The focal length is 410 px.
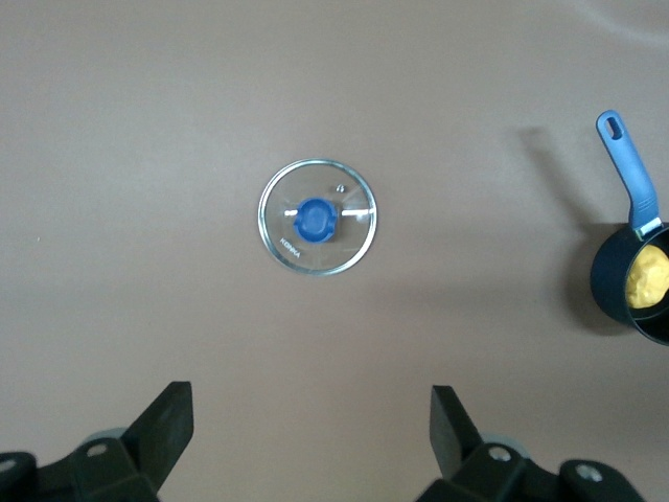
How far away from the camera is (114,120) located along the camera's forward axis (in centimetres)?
58.4

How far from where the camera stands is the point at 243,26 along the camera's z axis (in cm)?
56.8

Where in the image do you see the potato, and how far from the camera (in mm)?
[648,280], 559 mm

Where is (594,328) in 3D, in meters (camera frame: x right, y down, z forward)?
(0.398, 0.114, 0.624)

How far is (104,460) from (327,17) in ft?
1.99

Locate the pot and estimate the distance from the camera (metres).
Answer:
[616,286], 0.548 metres

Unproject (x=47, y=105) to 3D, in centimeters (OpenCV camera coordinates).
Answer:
(-42.0, -21.8, 58.2)

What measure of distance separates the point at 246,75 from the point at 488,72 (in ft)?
1.14

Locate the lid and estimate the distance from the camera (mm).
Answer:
(319, 217), 545 mm

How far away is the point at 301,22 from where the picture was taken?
56.8 cm

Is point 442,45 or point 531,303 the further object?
point 531,303

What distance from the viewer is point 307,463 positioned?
2.144ft

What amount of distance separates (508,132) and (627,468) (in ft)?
1.88

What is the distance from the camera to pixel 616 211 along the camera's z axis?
1.970ft

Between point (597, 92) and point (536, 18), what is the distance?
0.451 feet

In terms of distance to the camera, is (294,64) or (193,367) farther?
(193,367)

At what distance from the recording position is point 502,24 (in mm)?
568

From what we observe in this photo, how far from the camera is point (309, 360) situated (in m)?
0.63

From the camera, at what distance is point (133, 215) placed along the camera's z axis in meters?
0.60

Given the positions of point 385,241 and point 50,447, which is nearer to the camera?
point 385,241
